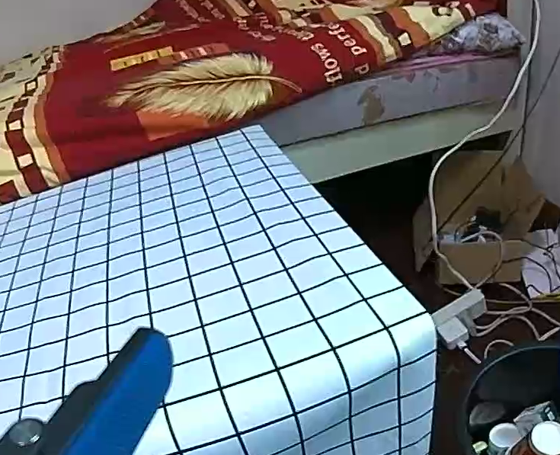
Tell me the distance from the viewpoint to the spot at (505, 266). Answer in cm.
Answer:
95.8 cm
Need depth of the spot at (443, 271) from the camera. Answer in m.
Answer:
0.979 m
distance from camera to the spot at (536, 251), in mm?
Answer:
1001 mm
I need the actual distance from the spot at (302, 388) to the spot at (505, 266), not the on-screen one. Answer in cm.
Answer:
79.4 cm
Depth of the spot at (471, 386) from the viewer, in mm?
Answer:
512 mm
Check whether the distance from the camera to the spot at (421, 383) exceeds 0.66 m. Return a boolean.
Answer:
false
